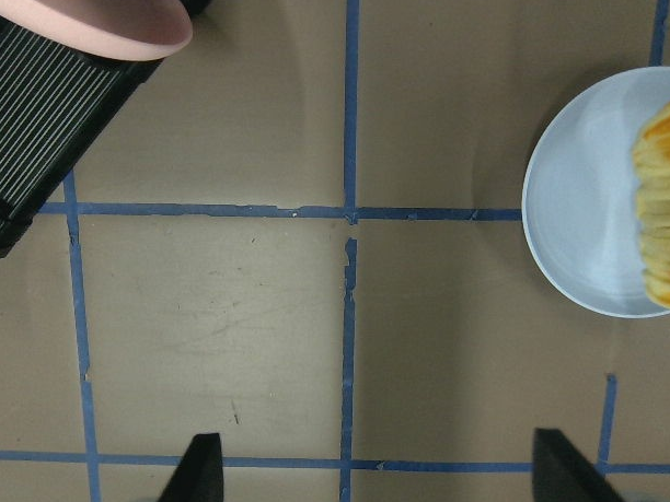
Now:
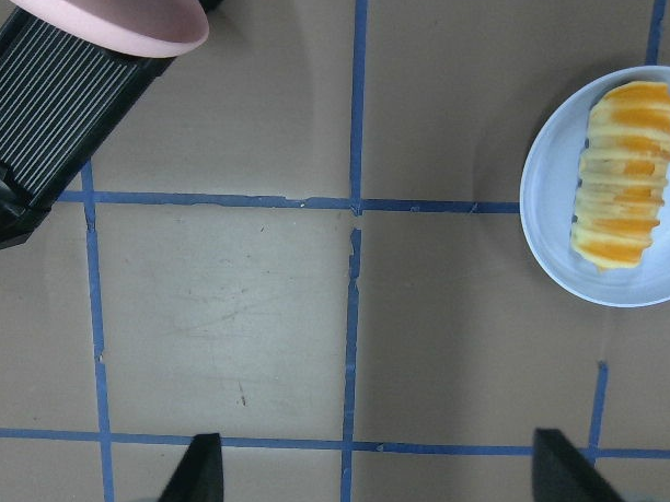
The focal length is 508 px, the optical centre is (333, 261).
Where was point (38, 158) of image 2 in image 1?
[18, 168]
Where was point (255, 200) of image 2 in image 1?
[246, 210]
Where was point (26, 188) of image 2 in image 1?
[6, 200]
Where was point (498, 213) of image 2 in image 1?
[499, 221]
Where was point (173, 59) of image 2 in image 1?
[157, 63]
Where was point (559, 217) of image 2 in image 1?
[562, 225]
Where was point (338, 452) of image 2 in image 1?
[337, 471]
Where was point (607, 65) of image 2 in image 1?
[609, 65]
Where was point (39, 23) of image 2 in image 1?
[18, 29]
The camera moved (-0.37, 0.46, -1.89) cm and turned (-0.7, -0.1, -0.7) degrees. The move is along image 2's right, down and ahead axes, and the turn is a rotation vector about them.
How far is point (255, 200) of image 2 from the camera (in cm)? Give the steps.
Same point in image 1: (246, 210)
Lens distortion: small
Corrected for the turn = (246, 210) rotated by (0.7, 0.1, 0.7) degrees = (247, 203)
Disparity in x = 247 − 255 = -8 px, too small to triangulate
Depth ≈ 45.1 cm
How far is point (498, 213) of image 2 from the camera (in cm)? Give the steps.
Same point in image 1: (499, 221)
Lens distortion: small
Corrected for the turn = (499, 221) rotated by (0.7, 0.1, 0.7) degrees = (501, 217)
Disparity in y = 217 − 213 = 4 px, too small to triangulate
Depth ≈ 45.0 cm
